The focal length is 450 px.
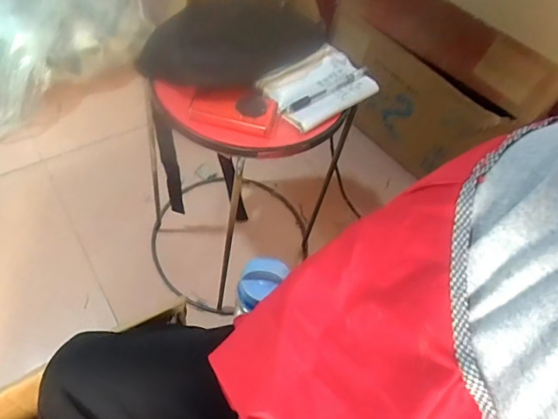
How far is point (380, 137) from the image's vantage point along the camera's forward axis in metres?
1.194

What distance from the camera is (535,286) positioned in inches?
9.08

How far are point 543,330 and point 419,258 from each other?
0.073 meters

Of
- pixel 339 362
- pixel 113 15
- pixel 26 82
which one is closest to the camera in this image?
pixel 339 362

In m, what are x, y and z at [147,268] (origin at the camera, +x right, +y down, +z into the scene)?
(-0.291, 0.130, 0.967)

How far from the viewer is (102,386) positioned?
47.8 cm

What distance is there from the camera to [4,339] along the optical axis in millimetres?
872

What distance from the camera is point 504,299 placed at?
0.239 meters

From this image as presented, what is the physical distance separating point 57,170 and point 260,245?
528 mm

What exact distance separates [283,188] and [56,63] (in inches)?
27.90

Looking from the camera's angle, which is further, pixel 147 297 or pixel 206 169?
pixel 206 169

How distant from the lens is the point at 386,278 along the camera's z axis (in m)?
0.298

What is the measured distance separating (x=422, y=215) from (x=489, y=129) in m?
0.784

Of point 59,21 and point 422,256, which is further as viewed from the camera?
point 59,21

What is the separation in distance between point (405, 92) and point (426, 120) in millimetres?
86

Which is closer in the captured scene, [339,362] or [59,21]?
[339,362]

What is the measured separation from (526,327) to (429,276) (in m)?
0.054

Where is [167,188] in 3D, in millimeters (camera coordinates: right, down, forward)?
(-230, -44, 909)

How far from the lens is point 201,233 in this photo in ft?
3.398

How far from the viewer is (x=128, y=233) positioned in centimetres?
101.1

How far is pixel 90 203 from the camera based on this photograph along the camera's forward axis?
1036 mm

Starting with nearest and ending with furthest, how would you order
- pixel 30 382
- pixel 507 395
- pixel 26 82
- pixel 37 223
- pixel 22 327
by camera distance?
pixel 507 395, pixel 30 382, pixel 22 327, pixel 37 223, pixel 26 82

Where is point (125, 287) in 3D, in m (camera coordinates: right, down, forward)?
(-0.330, 0.168, 0.938)
